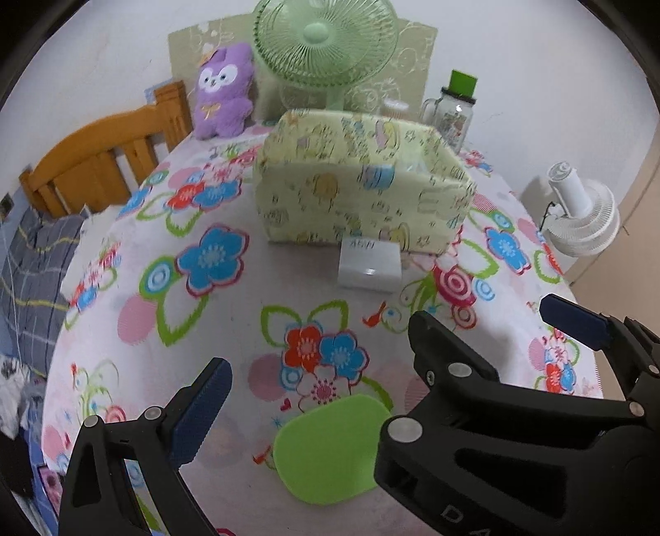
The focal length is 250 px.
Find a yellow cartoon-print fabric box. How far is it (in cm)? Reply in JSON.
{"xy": [333, 175], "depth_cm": 18.1}
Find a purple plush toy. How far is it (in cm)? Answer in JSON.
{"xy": [223, 109], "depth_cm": 36.8}
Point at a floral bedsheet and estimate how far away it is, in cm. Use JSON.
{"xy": [186, 283], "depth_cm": 22.5}
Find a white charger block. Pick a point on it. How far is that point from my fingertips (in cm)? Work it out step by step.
Where the fingertips would meet: pixel (332, 354), depth ≈ 13.1 cm
White charger block: pixel (370, 263), depth ≈ 21.9 cm
Forward = object depth - fingertip depth = 21.9 - 13.1 = 8.8 cm
Right of the fingertips ≈ 3.3 cm
Down from the fingertips ≈ -5.7 cm
Distance = √(forward² + right² + down²) = √(8.8² + 3.3² + (-5.7)²) = 11.0 cm
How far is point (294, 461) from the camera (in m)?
0.143
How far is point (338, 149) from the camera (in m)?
0.298
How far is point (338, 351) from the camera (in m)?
0.199
